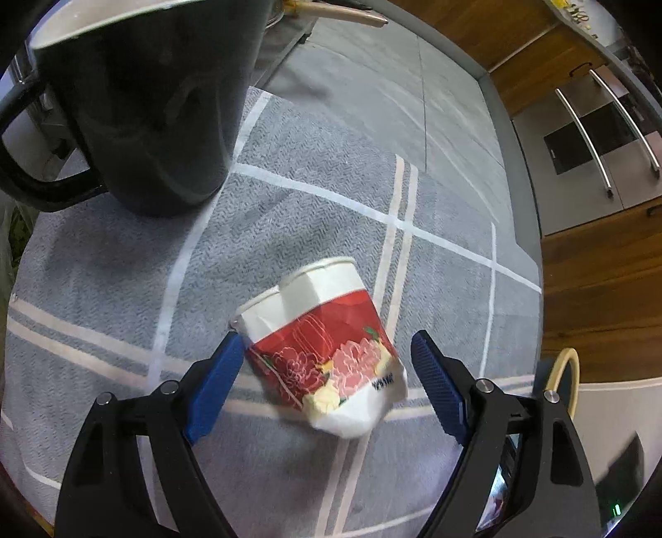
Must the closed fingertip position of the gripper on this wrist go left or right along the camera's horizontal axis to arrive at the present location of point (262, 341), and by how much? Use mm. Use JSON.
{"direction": "left", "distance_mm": 28}

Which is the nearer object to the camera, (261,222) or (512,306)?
(261,222)

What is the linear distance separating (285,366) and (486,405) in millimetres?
79

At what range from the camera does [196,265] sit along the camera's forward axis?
118 mm

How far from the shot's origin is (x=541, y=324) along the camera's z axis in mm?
251

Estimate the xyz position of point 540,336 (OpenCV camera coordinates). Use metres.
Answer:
(0.288, 0.087, 0.247)

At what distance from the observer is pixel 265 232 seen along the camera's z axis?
0.446 feet

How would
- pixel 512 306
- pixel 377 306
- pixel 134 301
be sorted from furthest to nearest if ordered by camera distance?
pixel 512 306 > pixel 377 306 > pixel 134 301

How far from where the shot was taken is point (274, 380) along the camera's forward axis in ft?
0.353

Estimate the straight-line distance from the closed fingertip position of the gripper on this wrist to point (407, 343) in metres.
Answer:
0.065

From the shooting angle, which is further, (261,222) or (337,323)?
(261,222)

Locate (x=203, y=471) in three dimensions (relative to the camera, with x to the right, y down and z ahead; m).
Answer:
(-0.070, 0.112, 0.097)

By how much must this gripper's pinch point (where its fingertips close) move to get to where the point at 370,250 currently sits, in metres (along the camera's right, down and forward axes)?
(0.027, -0.049, 0.033)

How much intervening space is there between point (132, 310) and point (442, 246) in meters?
0.217

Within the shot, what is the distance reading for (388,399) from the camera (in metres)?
0.107

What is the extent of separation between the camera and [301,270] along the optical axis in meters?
0.108

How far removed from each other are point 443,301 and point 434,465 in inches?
5.70

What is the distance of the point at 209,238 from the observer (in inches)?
4.86

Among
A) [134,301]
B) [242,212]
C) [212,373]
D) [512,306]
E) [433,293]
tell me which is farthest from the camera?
[512,306]

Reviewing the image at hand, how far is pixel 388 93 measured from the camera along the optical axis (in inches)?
22.32

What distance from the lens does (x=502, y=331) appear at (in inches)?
8.26

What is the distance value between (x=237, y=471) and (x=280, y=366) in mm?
80

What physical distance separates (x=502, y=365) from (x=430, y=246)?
0.504ft

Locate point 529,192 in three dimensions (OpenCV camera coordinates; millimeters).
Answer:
(707, -278, 652)

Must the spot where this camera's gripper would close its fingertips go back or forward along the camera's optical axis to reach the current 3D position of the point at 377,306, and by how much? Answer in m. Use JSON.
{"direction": "forward", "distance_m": 0.028}

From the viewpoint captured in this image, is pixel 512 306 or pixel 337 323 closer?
pixel 337 323

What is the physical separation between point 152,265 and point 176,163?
58 mm
